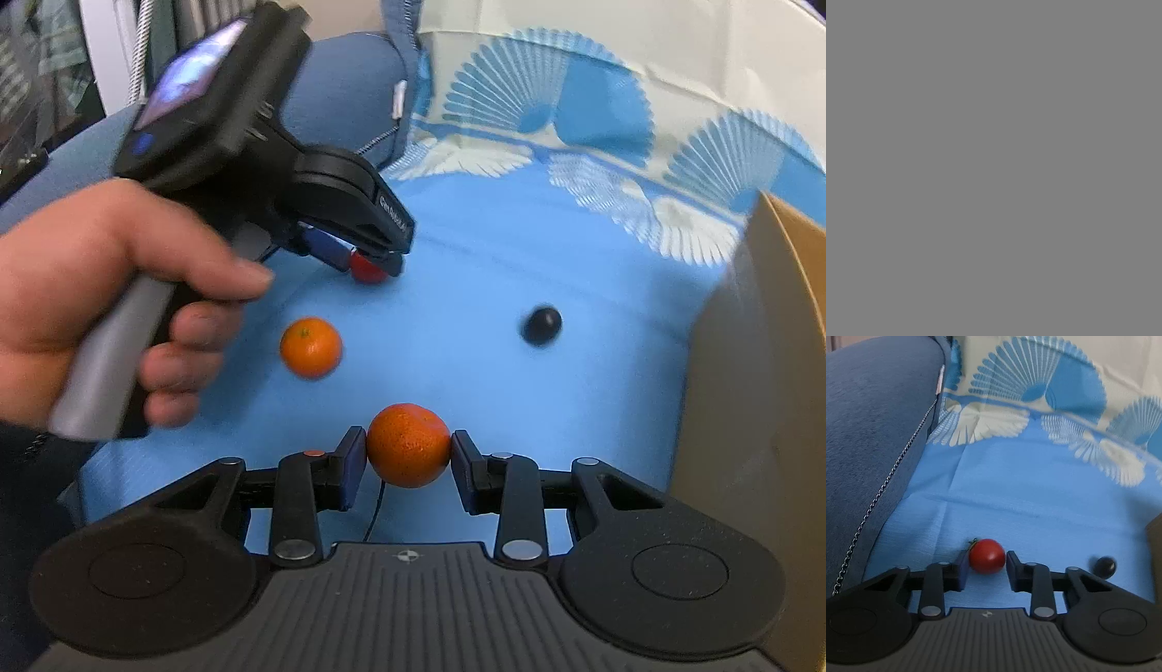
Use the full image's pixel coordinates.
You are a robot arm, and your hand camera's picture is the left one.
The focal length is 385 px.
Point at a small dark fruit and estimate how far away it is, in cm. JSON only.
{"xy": [540, 325], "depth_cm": 24.3}
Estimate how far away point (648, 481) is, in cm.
18.3
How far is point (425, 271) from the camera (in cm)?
30.0
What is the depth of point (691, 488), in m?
0.147
